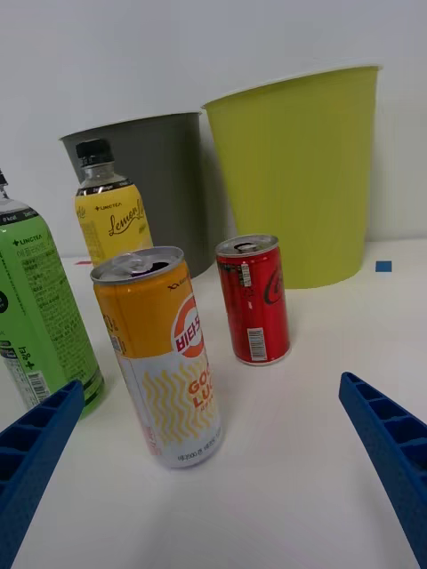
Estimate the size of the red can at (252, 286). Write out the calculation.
Real size ≈ 11.3 cm
Edges: (245, 235), (264, 363)
Apparent size = √((264 − 245)² + (363 − 235)²) = 129 px
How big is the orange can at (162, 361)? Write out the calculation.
Real size ≈ 13.8 cm
Edges: (134, 252), (190, 465)
Apparent size = √((190 − 134)² + (465 − 252)²) = 220 px
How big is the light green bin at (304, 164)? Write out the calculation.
Real size ≈ 23.0 cm
Edges: (289, 80), (339, 280)
Apparent size = √((339 − 289)² + (280 − 80)²) = 206 px
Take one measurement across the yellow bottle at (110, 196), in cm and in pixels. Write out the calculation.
Real size ≈ 5.9 cm
Edges: (75, 208), (136, 189)
Apparent size = √((136 − 75)² + (208 − 189)²) = 64 px
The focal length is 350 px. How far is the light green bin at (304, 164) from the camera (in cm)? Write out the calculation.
Distance = focal length × real size / apparent size = 350 × 23.0 / 206 = 39.1 cm
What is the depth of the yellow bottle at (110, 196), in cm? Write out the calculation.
Distance = focal length × real size / apparent size = 350 × 5.9 / 64 = 32.3 cm
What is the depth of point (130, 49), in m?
0.55
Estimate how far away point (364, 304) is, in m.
0.37
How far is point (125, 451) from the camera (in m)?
0.24
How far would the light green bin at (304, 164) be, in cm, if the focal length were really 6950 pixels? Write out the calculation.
Distance = focal length × real size / apparent size = 6950 × 23.0 / 206 = 776.0 cm
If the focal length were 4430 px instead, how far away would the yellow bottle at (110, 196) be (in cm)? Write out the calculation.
Distance = focal length × real size / apparent size = 4430 × 5.9 / 64 = 408.4 cm
